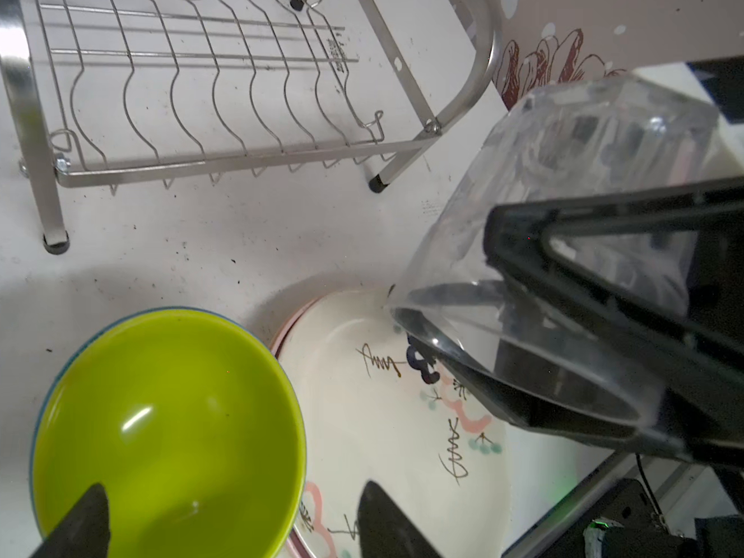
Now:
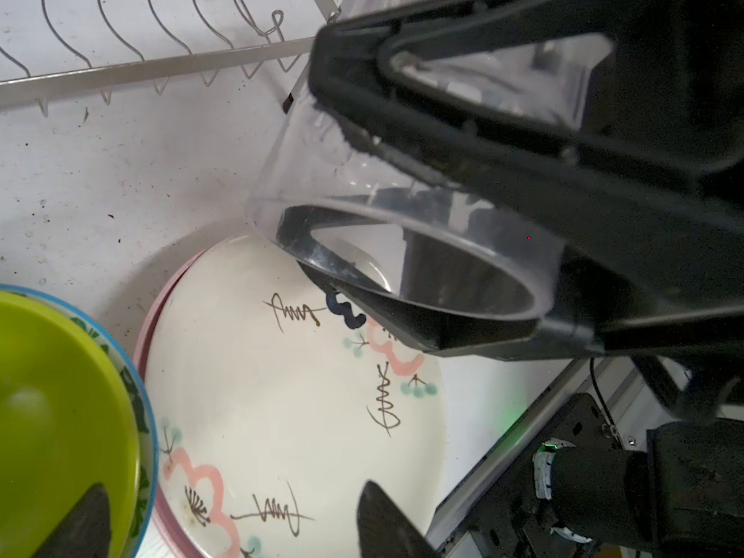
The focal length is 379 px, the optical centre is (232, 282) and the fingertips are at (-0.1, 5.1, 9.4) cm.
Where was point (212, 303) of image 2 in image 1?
[318, 346]
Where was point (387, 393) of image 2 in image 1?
[457, 445]
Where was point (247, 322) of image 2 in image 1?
[343, 365]
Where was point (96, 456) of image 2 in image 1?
[267, 455]
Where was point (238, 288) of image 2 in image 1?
[337, 335]
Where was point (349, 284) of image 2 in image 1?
[454, 360]
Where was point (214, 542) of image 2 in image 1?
[317, 548]
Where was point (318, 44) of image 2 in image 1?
[492, 220]
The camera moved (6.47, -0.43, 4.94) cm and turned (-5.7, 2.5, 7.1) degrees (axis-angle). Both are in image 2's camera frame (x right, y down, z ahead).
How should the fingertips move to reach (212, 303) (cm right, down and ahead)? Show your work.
Same point in image 1: (318, 346)
Lens distortion: small
Without the rotation = (318, 346) rotated by (5.7, -2.5, -7.1) degrees = (305, 298)
Disparity in x = 305 - 212 = 93 px
Pixels from centre = 305 - 232 = 73 px
Depth = (focal length * move right - pixels from centre * move ahead) / disparity = (379 * 6.47 - 73 * 4.94) / 93 = (2452.13 - 360.62) / 93 = 2091.51 / 93 = 22.5 cm
Right of the camera = (x - centre x) * depth / focal length = (212 - 232) * 22.5 / 379 = -1.2 cm
Down from the camera = (y - centre y) * depth / focal length = (303 - 282) * 22.5 / 379 = 1.2 cm
From the fingertips = (right, down, depth) - fingertips = (-1.2, 1.2, 22.5) - (-0.1, 5.1, 9.4) = (-1.1, -3.9, 13.1) cm
If I closed now, would that point be between the fingertips? no
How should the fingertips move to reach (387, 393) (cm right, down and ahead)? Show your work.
Same point in image 1: (457, 445)
Lens distortion: small
Without the rotation = (457, 445) rotated by (5.7, -2.5, -7.1) degrees = (443, 373)
Disparity in x = 443 - 387 = 56 px
Pixels from centre = 443 - 232 = 211 px
Depth = (focal length * move right - pixels from centre * move ahead) / disparity = (379 * 6.47 - 211 * 4.94) / 56 = (2452.13 - 1042.34) / 56 = 1409.79 / 56 = 25.2 cm
Right of the camera: about 10.4 cm
Down from the camera: about 6.9 cm
From the fingertips = (right, down, depth) - fingertips = (10.4, 6.9, 25.2) - (-0.1, 5.1, 9.4) = (10.5, 1.8, 15.8) cm
If I closed now, would that point be between the fingertips? no
